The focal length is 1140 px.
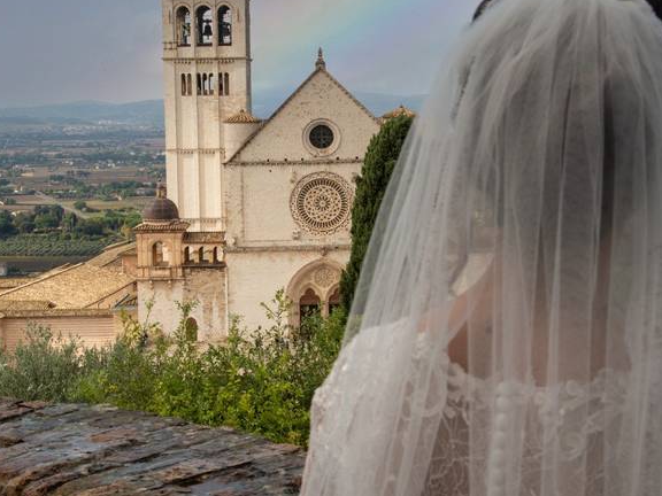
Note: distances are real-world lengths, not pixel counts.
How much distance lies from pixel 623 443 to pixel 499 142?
0.42 metres

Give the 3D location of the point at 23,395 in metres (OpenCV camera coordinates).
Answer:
(-1.81, 0.87, 6.63)

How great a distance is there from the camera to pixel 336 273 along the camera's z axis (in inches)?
1267

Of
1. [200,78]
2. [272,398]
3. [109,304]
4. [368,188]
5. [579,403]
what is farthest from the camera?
[200,78]

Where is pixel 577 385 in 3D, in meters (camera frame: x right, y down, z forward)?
(0.32, 0.18, 1.46)

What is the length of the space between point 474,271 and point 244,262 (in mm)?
30806

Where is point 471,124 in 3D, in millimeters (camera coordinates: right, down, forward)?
(188, -165, 1523)

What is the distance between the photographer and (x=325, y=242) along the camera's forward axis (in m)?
32.4

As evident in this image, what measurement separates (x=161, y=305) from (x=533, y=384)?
3017 cm

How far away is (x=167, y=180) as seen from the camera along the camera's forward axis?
44.0 metres

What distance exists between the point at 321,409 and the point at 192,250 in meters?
32.4

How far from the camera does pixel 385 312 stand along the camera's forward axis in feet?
5.36

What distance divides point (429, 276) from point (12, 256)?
2353 inches

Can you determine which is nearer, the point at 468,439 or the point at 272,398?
the point at 468,439

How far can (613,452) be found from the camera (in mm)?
1469

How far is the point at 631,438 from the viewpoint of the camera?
146cm

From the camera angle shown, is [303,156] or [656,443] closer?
[656,443]

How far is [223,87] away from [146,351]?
3552 centimetres

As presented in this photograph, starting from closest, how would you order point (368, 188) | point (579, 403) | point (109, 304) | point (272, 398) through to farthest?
point (579, 403) → point (272, 398) → point (368, 188) → point (109, 304)

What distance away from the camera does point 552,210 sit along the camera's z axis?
1.48 metres

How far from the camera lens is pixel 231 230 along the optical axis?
32.1 meters

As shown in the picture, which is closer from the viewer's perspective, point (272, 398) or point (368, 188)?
point (272, 398)

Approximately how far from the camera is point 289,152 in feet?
106
